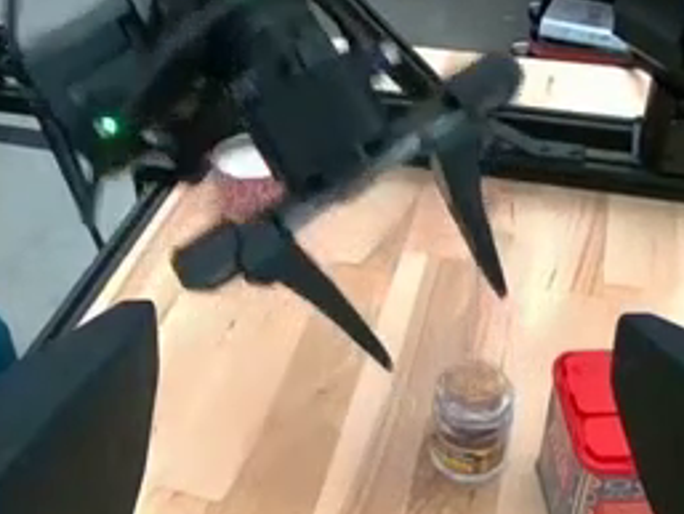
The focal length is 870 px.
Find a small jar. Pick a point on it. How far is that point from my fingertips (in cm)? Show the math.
Where the fingertips would meet: at (394, 346), depth ≈ 10.9 cm
Small jar: at (475, 390), depth ≈ 41.7 cm
Ahead = object depth - fingertip depth = 41.7 - 10.9 = 30.8 cm
Right of the fingertips ≈ 6.9 cm
Down from the fingertips ≈ 7.4 cm
Straight-line distance = √(ahead² + right² + down²) = √(30.8² + 6.9² + 7.4²) = 32.4 cm
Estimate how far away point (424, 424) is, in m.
0.476
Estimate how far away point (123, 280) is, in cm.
58.4
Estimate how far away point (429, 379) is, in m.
0.502
